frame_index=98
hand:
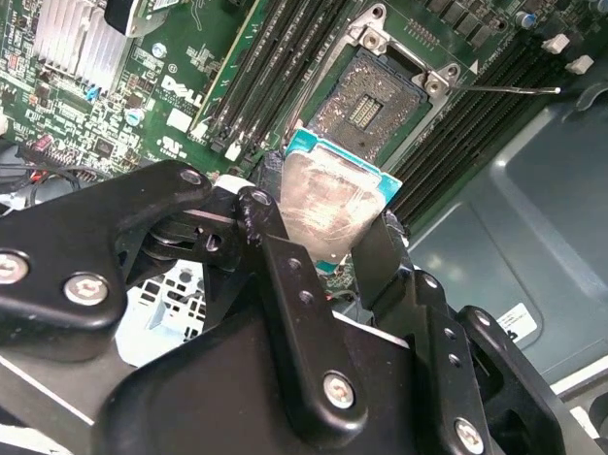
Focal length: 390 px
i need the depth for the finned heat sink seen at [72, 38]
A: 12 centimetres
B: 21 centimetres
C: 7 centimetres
B
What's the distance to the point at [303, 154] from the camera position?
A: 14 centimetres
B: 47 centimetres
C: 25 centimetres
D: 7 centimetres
A
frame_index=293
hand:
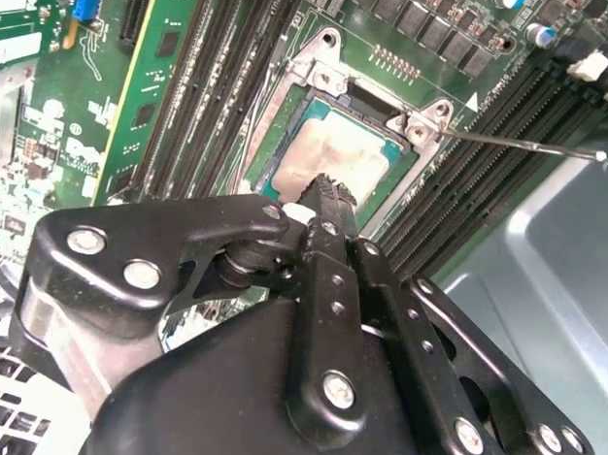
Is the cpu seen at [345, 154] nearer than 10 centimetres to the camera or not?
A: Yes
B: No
B
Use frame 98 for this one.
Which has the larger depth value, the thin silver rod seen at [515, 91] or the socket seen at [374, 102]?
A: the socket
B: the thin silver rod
A
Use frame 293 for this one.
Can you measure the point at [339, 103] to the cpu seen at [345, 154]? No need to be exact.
2 centimetres
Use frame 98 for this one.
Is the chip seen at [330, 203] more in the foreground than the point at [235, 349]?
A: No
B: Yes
A
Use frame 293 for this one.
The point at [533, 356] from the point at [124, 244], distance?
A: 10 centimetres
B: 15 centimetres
B
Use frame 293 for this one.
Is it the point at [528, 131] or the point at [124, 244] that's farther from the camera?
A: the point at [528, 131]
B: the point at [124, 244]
A
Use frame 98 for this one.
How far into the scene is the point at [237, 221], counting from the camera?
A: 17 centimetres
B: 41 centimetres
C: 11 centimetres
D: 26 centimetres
C
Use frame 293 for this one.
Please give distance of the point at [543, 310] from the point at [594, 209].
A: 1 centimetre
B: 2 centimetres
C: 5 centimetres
C
